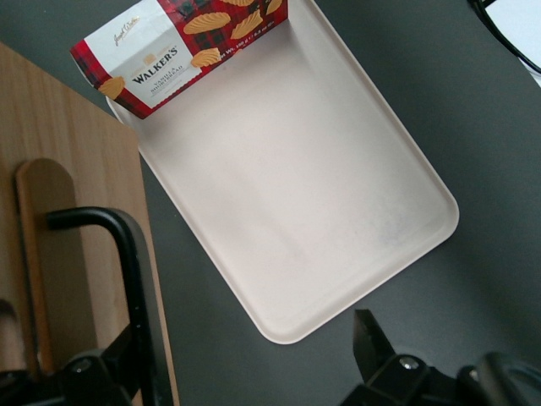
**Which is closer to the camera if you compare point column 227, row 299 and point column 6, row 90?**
point column 6, row 90

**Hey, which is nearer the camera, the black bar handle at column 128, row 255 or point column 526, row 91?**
black bar handle at column 128, row 255

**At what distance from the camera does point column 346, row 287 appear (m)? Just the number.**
0.380

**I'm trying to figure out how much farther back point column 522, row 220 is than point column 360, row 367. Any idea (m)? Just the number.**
0.250

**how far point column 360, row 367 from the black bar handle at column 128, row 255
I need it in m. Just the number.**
0.099

